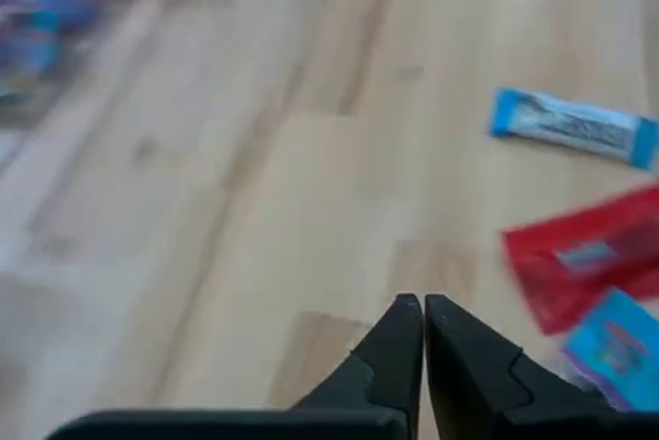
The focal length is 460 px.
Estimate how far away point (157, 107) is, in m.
0.308
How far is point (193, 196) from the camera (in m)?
0.272
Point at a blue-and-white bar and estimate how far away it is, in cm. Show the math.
Location: (575, 125)
Endpoints: (492, 109), (658, 146)
Span in the image = √((658 - 492)² + (146 - 109)²) = 170 px
True span ≈ 9.6 cm
Distance from the camera = focal length × true span / span in the image = 460 × 9.6 / 170 = 26.0 cm
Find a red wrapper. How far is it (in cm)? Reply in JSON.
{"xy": [626, 250], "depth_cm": 22.7}
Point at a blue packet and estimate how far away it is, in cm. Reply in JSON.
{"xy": [655, 372], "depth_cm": 20.0}
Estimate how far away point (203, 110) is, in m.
0.304
